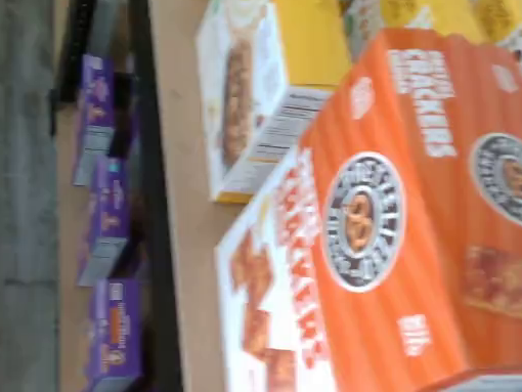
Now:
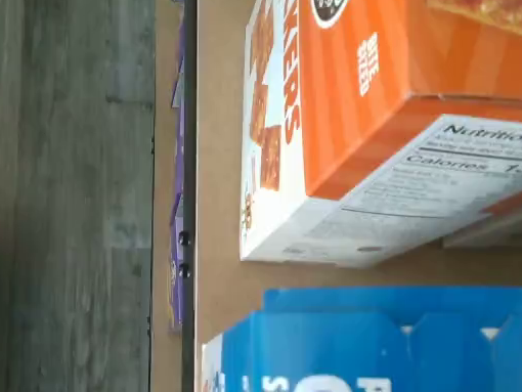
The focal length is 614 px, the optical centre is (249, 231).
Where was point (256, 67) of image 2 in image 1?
[245, 291]
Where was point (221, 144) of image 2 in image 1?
[207, 354]
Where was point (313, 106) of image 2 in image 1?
[346, 349]
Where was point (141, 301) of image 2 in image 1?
out of view
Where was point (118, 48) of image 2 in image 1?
[17, 232]
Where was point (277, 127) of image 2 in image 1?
[290, 352]
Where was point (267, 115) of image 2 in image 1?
[272, 337]
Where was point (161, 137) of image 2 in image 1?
[66, 318]
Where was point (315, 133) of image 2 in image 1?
[351, 370]
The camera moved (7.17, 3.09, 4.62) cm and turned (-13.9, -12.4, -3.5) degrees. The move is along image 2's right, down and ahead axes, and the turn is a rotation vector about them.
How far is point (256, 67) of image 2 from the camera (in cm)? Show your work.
Match in image 1: (245, 291)
Lens distortion: small
Without the rotation = (245, 291) rotated by (13.9, 12.4, 3.5) degrees = (382, 144)
Shift in x = 382 − 256 = 126 px
Pixels from centre = 382 − 249 = 133 px
Depth = (focal length × move right − pixels from centre × move ahead) / shift = (614 × 7.17 − 133 × 4.62) / 126 = (4402.38 − 614.46) / 126 = 3787.92 / 126 = 30.1 cm
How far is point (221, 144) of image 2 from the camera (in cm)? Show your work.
Match in image 1: (207, 354)
Lens distortion: small
Without the rotation = (207, 354) rotated by (13.9, 12.4, 3.5) degrees = (338, 205)
Shift in x = 338 − 221 = 117 px
Pixels from centre = 338 − 249 = 89 px
Depth = (focal length × move right − pixels from centre × move ahead) / shift = (614 × 7.17 − 89 × 4.62) / 117 = (4402.38 − 411.18) / 117 = 3991.2 / 117 = 34.1 cm
